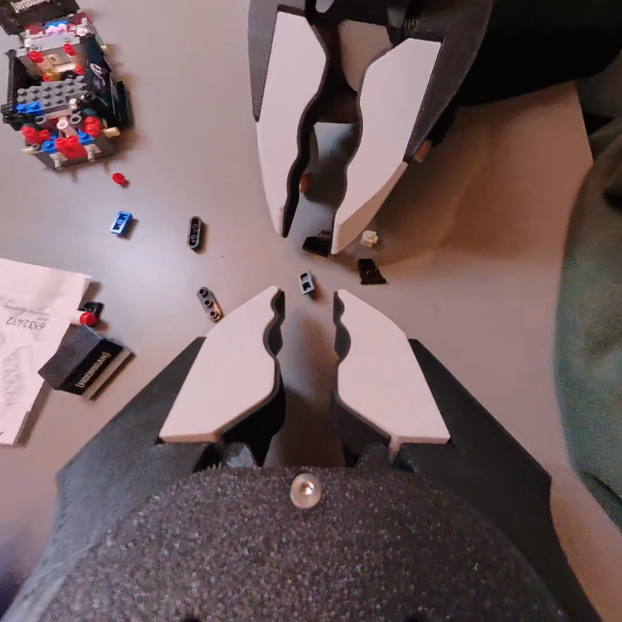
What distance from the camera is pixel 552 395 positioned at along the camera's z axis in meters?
0.140

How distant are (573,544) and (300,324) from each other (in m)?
0.165

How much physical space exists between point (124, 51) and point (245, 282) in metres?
0.256

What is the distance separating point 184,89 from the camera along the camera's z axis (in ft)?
0.708

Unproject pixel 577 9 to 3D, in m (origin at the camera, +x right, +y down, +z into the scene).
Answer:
(0.187, -0.212, 0.183)

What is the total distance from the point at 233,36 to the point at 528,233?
0.295 metres

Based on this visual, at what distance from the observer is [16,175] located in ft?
0.630

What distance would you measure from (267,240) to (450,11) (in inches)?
5.04

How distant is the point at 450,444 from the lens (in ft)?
0.202

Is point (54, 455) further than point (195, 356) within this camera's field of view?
Yes

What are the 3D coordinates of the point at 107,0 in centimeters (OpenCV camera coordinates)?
(-19.8, -30.2, 25.4)

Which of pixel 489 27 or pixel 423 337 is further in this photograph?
pixel 489 27

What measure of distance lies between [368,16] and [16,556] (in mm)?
292

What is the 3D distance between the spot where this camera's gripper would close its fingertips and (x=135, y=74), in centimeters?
25.5

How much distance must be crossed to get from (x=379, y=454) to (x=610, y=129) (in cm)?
30.0

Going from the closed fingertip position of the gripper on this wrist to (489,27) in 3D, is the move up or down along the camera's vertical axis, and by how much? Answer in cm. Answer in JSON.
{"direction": "up", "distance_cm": 19.7}

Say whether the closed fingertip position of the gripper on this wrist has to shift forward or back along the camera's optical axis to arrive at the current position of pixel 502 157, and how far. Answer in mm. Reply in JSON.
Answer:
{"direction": "forward", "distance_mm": 44}

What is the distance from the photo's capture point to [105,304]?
161 millimetres

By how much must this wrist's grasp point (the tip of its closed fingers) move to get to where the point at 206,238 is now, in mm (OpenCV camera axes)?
(-69, -38, 30)

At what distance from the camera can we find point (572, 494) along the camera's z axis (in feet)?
0.413

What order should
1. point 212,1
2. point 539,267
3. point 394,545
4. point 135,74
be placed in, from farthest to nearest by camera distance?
point 212,1 > point 135,74 > point 539,267 > point 394,545

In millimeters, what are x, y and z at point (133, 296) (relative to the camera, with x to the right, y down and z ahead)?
(-111, -9, 162)

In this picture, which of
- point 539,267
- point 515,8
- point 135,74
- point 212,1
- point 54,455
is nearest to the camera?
point 54,455

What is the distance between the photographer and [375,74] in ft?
0.358

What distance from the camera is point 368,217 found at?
13.5 centimetres

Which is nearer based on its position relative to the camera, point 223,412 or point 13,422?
point 223,412

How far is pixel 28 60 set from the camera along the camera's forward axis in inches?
7.65
